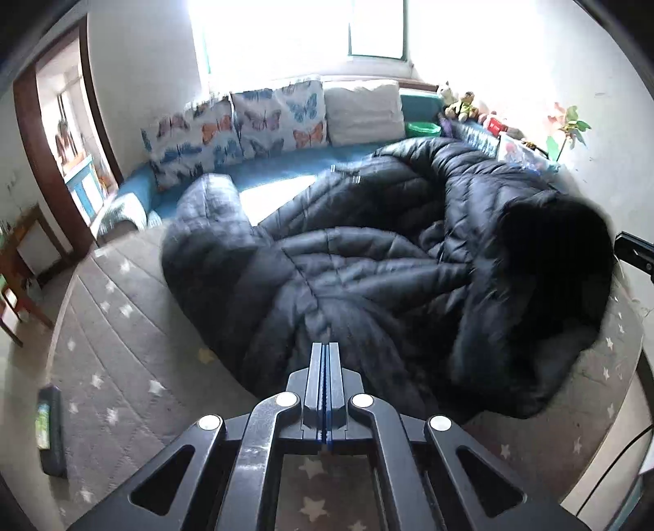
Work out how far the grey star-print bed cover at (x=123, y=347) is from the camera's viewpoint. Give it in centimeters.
About 24.2cm
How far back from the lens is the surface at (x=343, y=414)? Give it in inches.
About 2.8in
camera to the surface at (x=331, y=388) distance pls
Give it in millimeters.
About 82mm
